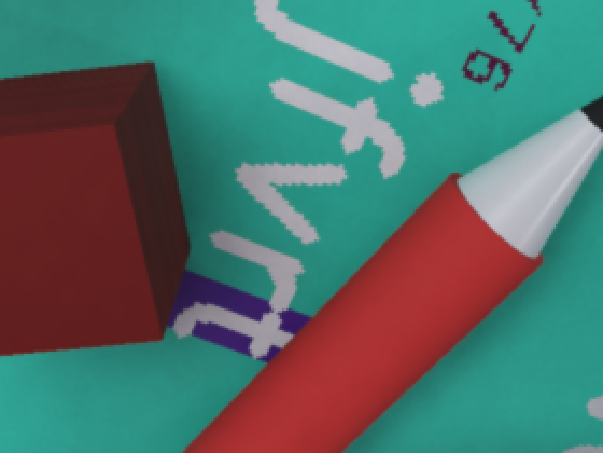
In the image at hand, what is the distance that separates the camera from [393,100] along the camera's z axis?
4.39 inches

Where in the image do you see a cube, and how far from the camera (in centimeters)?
[41, 212], 9.4 centimeters

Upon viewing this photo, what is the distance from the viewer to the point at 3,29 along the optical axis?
11.0 centimetres

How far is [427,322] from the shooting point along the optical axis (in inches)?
4.19

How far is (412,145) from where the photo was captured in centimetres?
11.4

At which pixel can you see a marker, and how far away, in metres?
(315, 395), 0.111 metres

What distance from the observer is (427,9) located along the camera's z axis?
108mm
